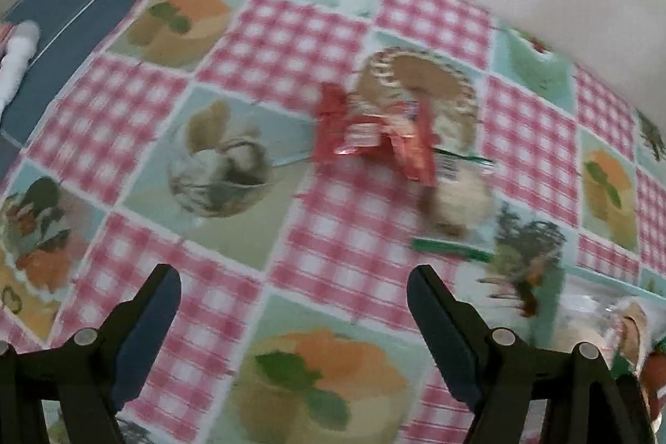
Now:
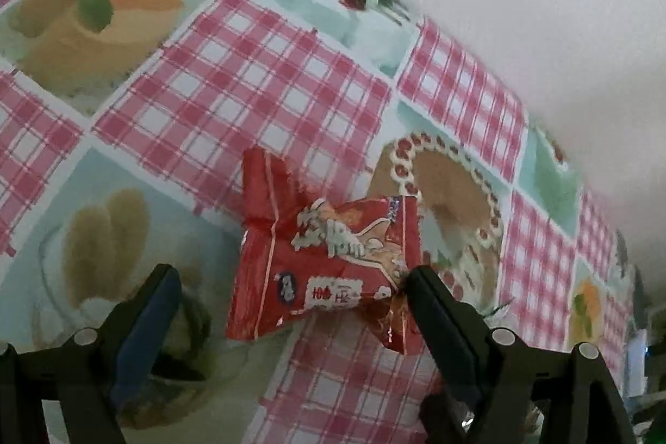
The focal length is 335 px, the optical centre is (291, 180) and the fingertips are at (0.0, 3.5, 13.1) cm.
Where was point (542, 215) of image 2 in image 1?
[526, 93]
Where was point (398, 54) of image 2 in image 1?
[371, 3]
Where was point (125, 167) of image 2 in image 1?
[215, 91]
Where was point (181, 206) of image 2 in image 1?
[246, 103]
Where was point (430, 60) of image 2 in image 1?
[396, 2]
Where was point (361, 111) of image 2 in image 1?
[349, 41]
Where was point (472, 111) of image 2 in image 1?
[437, 26]
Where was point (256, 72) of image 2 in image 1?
[280, 34]
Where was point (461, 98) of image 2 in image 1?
[426, 19]
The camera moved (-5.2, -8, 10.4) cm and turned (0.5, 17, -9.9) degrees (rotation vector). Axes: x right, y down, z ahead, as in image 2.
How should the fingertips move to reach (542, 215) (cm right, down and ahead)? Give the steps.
Same point in image 1: (526, 93)
Lens distortion: noticeable, but triangulation still works here
Without the rotation = (526, 93) rotated by (-0.5, -17, 9.9) degrees = (409, 136)
Disparity in x = 409 − 542 = -133 px
Pixels from centre = 409 − 291 = 118 px
Depth = (focal length × move right − pixels from centre × move ahead) ÷ disparity = (335 × (-5.2) − 118 × 10.4) ÷ (-133) = (-1742 − 1227.2) ÷ (-133) = -2969.2 ÷ (-133) = 22.3 cm
Right of the camera ≈ 21.1 cm
Down from the camera ≈ 2.9 cm
From the fingertips = (right, down, depth) − fingertips = (21.1, 2.9, 22.3) − (0.0, 3.5, 13.1) = (21.1, -0.6, 9.2) cm
Would the fingertips close on that exact spot? no
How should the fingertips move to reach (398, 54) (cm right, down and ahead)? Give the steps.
Same point in image 1: (371, 3)
Lens distortion: too large to triangulate
Depth ≈ 20.1 cm
Right of the camera ≈ 7.0 cm
Down from the camera ≈ -8.3 cm
From the fingertips = (right, down, depth) − fingertips = (7.0, -8.3, 20.1) − (0.0, 3.5, 13.1) = (7.0, -11.8, 7.0) cm
Would the fingertips close on that exact spot? no
